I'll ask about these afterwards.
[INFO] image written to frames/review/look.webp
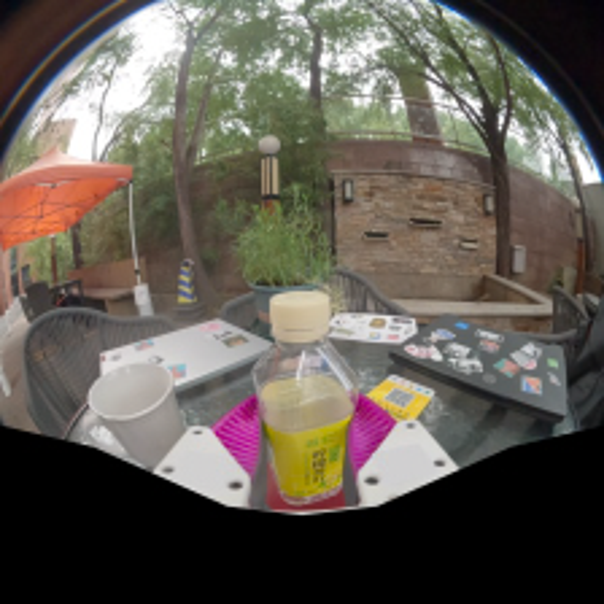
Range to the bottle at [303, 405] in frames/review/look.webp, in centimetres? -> 9
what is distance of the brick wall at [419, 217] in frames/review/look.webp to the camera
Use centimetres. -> 285
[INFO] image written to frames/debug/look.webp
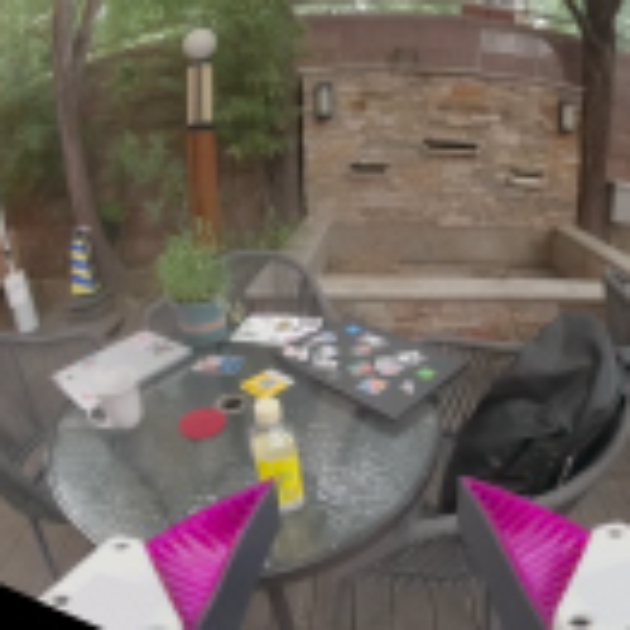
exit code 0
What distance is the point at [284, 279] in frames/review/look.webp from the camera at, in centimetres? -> 45
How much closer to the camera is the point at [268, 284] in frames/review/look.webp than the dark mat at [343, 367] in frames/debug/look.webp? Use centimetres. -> 40
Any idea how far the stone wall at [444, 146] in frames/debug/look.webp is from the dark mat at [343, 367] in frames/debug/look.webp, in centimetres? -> 317
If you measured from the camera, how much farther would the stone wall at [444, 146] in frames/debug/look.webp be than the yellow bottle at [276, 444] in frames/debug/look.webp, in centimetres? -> 287
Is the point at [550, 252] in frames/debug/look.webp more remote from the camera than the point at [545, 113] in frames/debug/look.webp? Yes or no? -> yes
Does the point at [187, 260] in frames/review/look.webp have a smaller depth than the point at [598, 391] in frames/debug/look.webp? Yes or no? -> no
